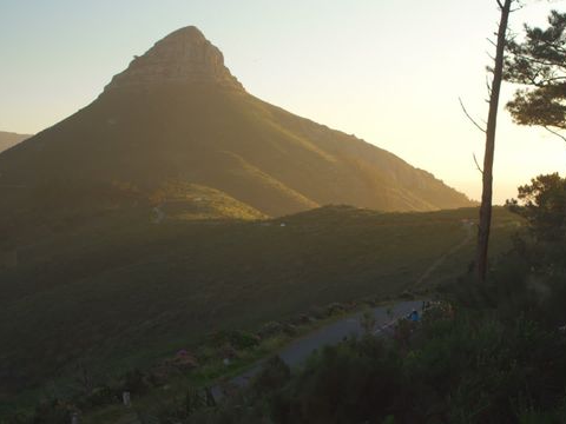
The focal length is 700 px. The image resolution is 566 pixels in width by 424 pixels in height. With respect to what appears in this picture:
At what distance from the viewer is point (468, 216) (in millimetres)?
61210

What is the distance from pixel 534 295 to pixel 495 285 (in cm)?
266

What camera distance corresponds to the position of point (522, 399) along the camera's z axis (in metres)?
5.39

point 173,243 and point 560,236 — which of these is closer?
point 560,236

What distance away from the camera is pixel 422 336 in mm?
8556

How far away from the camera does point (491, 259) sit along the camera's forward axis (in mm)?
21710

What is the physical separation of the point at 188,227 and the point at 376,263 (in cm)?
3339

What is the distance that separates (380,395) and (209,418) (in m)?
2.36

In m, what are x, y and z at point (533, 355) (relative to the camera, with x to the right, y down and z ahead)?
(2.11, 1.21, 5.78)

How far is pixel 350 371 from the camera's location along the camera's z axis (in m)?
6.58

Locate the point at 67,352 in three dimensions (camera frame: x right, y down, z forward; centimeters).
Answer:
(-1191, 781, 3931)

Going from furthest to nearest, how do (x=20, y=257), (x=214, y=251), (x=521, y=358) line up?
(x=20, y=257) > (x=214, y=251) > (x=521, y=358)

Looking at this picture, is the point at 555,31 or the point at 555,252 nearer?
the point at 555,252

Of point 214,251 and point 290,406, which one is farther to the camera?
point 214,251

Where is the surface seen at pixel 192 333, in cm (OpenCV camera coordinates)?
(-473, 642, 3694)

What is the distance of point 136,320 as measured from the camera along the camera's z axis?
143 ft

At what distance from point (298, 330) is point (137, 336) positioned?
69.6ft

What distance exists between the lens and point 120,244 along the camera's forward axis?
72.2 m

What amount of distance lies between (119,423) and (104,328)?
3180 centimetres

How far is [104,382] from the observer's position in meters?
17.0

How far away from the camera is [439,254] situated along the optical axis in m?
45.5

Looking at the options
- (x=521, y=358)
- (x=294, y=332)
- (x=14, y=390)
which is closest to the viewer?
(x=521, y=358)

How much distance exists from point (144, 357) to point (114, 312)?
2047 cm
